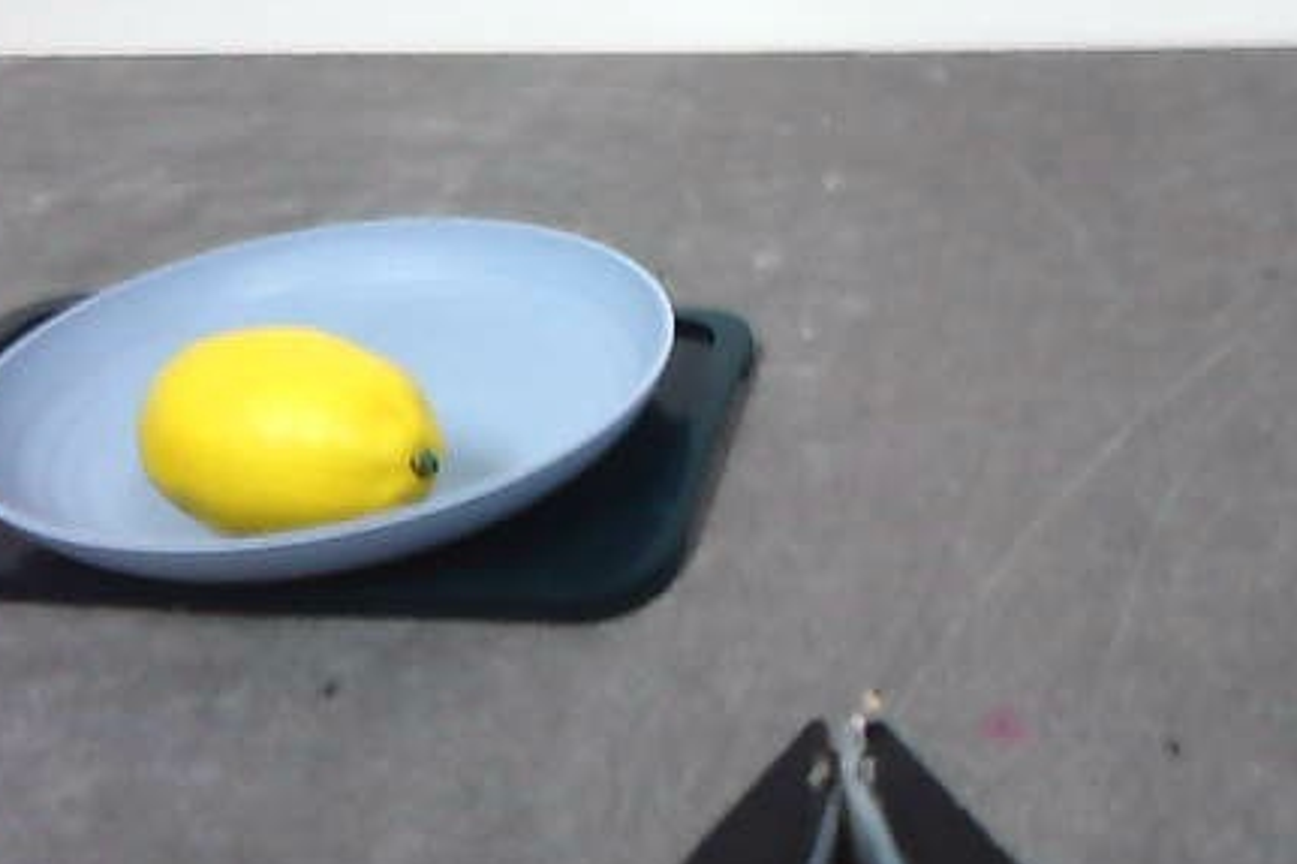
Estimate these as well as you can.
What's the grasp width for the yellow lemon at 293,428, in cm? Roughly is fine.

7 cm.

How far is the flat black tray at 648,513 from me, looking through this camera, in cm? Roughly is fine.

37 cm.

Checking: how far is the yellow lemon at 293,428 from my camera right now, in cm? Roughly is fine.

33 cm.

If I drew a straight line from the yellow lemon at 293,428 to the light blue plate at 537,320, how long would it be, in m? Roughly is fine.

0.13 m.

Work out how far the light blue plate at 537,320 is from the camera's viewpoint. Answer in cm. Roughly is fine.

45 cm.

